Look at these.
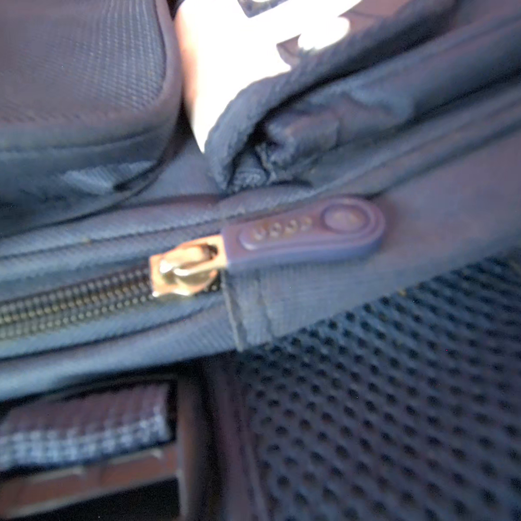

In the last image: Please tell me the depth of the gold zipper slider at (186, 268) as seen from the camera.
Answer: 6cm.
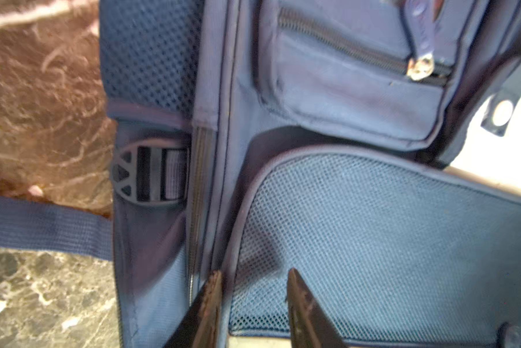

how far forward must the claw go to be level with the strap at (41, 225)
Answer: 3cm.
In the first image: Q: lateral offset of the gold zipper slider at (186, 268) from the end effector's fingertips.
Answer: 1cm to the left.
